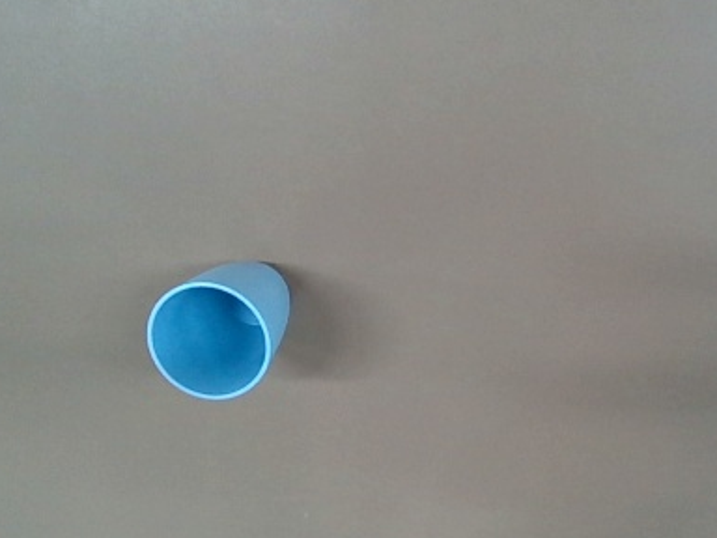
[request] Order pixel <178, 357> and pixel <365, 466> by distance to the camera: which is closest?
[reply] Pixel <178, 357>
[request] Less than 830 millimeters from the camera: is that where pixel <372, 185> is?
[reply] Yes
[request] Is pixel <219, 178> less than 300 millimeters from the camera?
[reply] No
